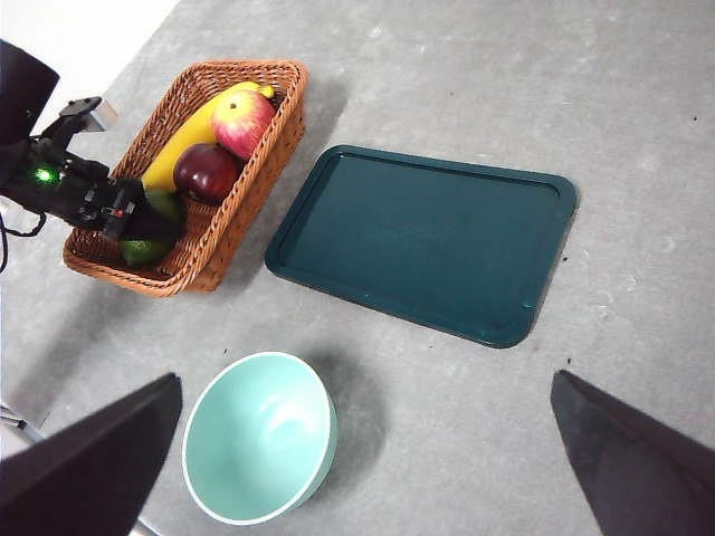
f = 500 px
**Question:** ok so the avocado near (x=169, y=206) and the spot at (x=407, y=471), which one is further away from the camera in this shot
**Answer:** the avocado near (x=169, y=206)

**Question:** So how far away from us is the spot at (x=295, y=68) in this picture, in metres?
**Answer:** 0.541 metres

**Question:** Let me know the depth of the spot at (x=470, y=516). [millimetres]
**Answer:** 341 millimetres

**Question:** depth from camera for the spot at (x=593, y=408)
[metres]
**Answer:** 0.101 metres

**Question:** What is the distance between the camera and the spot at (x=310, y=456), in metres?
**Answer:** 0.399 metres

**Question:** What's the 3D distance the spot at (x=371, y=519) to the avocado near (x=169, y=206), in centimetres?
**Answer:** 36.9 centimetres

